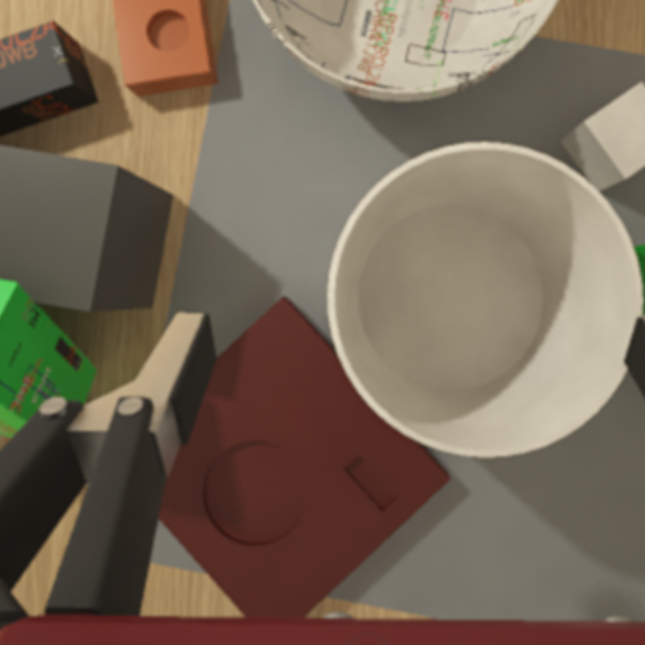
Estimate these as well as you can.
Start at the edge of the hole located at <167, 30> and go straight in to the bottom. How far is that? around 0.5cm
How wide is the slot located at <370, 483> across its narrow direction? around 1.0cm
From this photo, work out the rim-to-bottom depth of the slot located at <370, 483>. around 0.4cm
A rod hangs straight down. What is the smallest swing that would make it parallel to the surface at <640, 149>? around 90°
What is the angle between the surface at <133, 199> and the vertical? around 0°
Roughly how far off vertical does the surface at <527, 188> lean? around 3°
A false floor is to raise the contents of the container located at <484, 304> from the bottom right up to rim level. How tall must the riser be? around 8.1cm
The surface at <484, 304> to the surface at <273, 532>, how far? around 14.7cm
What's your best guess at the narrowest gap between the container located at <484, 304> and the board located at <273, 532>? around 1.0cm
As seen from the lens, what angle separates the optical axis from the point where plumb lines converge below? around 5°
